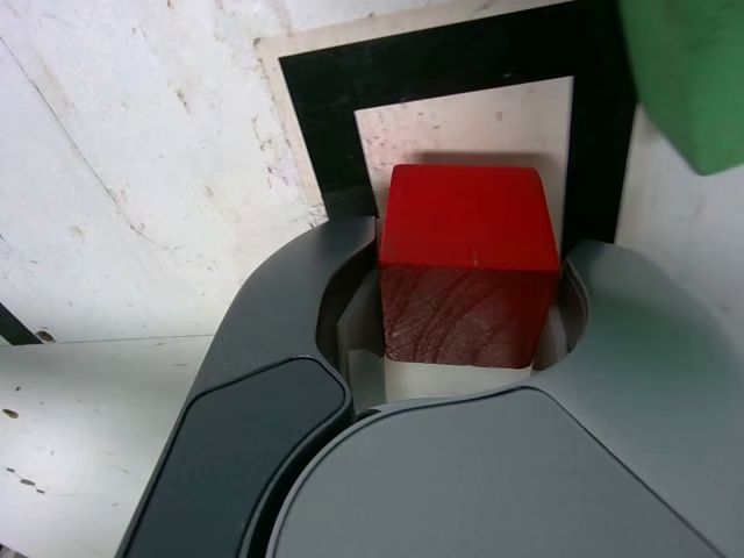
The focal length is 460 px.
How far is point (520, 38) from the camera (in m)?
0.116
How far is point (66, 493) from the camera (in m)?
0.371
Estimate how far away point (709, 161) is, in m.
0.095
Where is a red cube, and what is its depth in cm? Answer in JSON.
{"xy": [471, 262], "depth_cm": 9.8}
